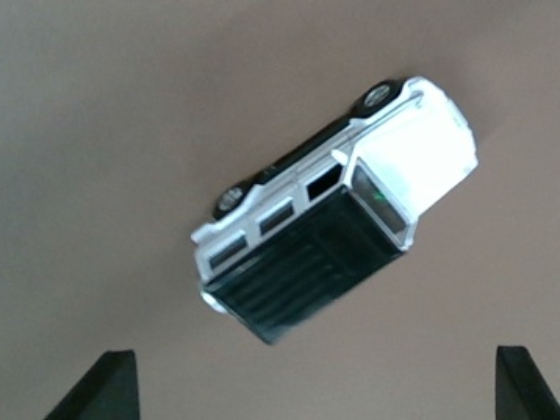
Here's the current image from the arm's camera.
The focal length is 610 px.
how far away is the white jeep toy near (335, 211) from the camera in this shot
(in cm)
about 23.5 centimetres
Is the white jeep toy near (335, 211) higher or lower than the gripper's aim point in the wrist camera, and by what distance in cm?
2.5 centimetres up
